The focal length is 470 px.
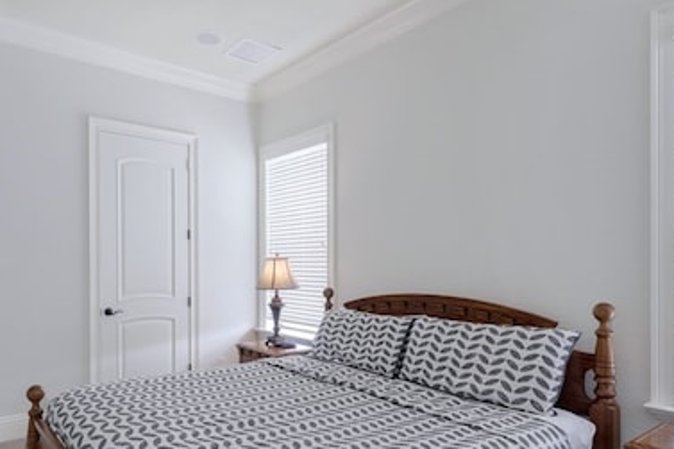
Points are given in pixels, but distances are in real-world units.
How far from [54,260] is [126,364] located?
1011 mm

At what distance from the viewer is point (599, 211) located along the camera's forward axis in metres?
2.53

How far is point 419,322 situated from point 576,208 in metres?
0.99

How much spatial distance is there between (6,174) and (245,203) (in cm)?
206

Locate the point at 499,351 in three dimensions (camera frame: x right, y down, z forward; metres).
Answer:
(0.78, 0.64, 2.39)

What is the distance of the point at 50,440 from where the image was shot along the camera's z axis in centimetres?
193

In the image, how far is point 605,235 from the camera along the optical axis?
250cm

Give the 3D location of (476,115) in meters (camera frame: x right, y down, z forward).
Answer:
(0.80, -0.63, 3.06)

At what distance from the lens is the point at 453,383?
2417mm

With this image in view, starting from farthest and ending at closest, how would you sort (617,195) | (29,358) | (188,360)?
(188,360), (29,358), (617,195)

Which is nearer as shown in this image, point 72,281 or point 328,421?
point 328,421

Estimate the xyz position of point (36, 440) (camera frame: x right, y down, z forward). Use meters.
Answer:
(-1.53, 1.10, 2.09)

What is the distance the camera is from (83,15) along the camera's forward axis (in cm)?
322

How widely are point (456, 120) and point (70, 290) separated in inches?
119

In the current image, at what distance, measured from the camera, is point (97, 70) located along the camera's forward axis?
370 centimetres

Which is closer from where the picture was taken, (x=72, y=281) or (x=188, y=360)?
(x=72, y=281)

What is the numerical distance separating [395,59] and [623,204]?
5.82 feet

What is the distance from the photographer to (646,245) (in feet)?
7.78

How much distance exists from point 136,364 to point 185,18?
2.68 m

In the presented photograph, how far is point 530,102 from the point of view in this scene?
2.84 meters

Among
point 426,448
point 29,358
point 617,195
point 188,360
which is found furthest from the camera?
point 188,360

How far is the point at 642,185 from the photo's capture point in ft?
7.93
